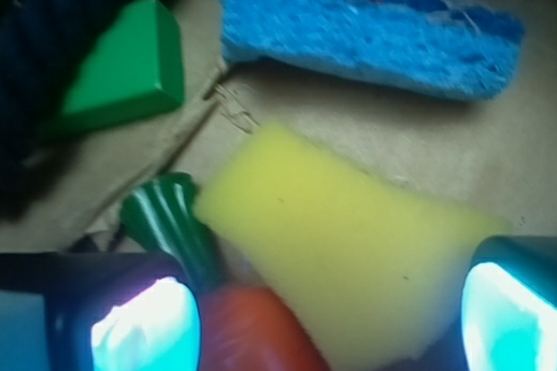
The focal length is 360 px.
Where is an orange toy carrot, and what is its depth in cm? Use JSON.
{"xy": [256, 351], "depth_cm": 7.1}
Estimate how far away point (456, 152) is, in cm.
9.4
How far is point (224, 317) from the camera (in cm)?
7.4
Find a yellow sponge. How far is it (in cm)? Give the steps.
Position in the image: (337, 248)
Edges: (216, 171), (454, 318)
Size in pixels = √((454 - 216)² + (318 - 171)²) = 280 px
Actual size ≈ 5.5 cm
Distance = focal length × actual size / size in pixels = 360 × 5.5 / 280 = 7.1 cm
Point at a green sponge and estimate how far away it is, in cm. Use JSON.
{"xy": [127, 72], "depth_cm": 9.1}
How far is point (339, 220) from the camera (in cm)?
6.8
